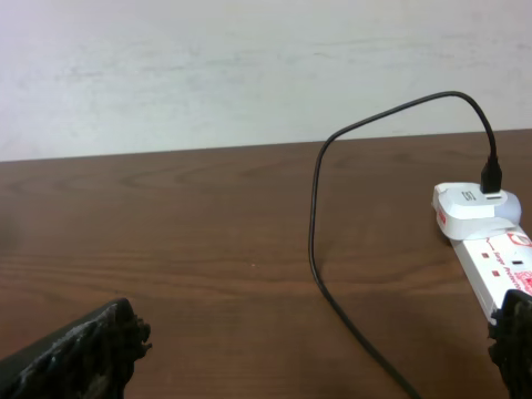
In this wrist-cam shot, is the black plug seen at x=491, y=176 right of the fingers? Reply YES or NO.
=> YES
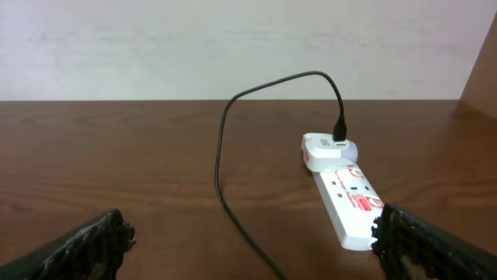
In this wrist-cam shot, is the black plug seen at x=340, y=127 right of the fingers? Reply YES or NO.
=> YES
